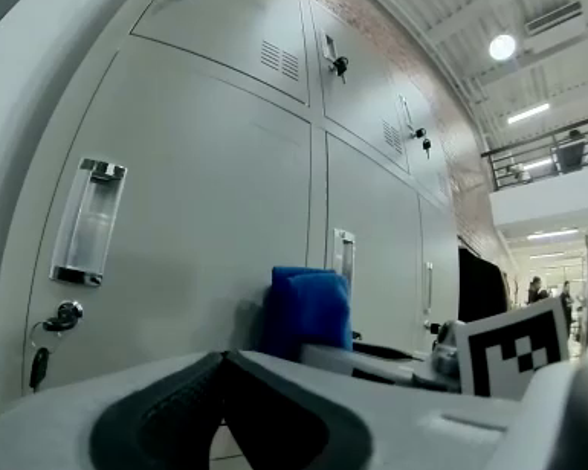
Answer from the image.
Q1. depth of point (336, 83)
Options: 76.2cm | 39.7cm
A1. 39.7cm

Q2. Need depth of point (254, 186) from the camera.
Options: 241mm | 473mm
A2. 241mm

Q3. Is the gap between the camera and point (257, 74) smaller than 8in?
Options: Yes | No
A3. No

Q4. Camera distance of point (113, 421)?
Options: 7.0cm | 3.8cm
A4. 3.8cm

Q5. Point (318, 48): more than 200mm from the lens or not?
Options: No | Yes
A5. Yes

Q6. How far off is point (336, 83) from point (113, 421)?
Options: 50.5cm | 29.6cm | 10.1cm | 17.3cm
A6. 50.5cm

